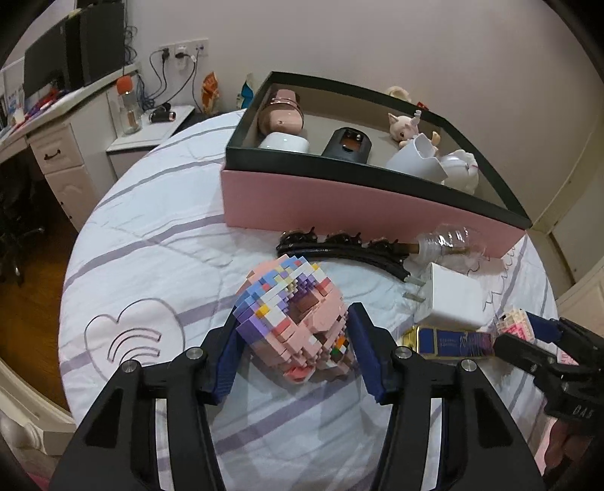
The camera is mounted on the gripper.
[request] How far is pixel (475, 137) from me, looking through this camera?
[reply] 103.3 cm
[request] For my depth test, please say which of pixel (450, 129) and pixel (199, 142) is the farther object.
[reply] pixel (450, 129)
[request] Answer this for the image: pixel (457, 208) closer to the camera than pixel (399, 354)?
[reply] no
[request] Depth reading at pixel (151, 379)?
[reply] 6.1 cm
